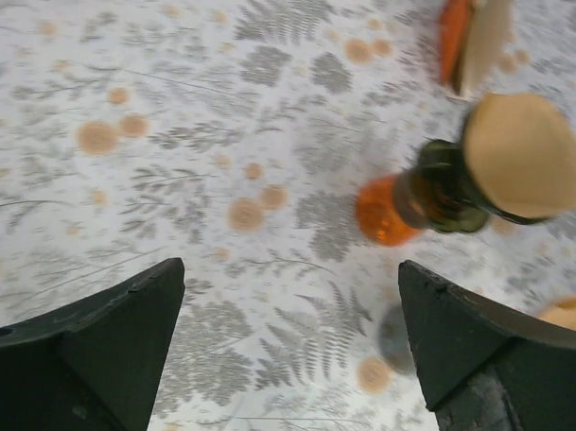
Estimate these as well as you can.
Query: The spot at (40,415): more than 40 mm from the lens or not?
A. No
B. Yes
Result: B
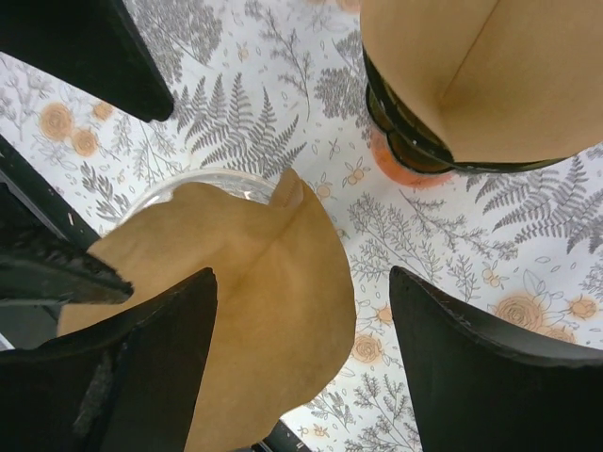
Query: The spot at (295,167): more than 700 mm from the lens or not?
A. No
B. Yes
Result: A
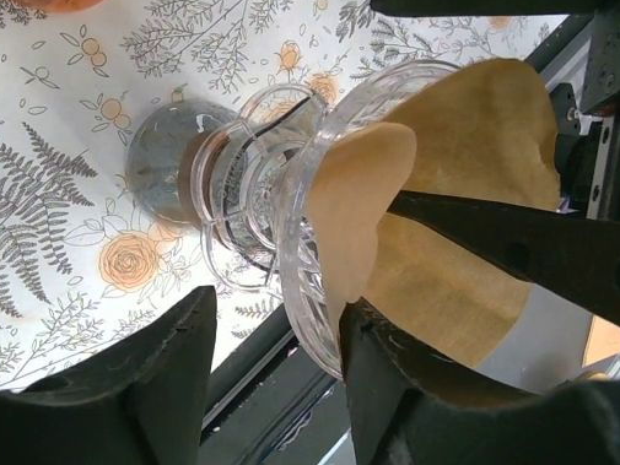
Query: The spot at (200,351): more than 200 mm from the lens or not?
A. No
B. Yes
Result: A
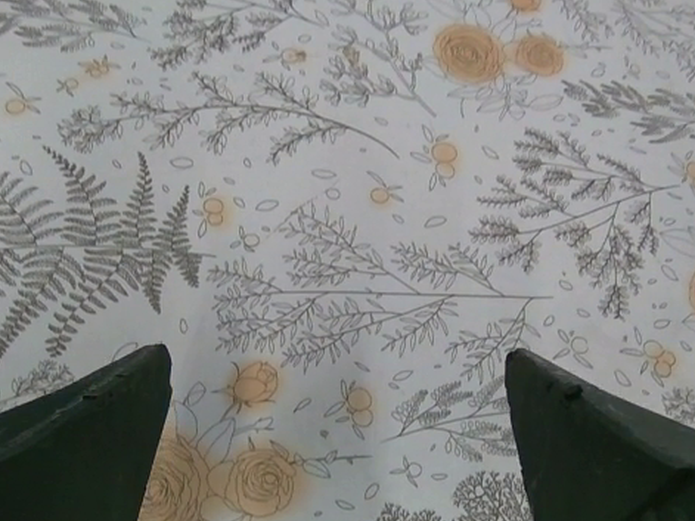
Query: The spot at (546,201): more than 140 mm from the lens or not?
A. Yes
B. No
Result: A
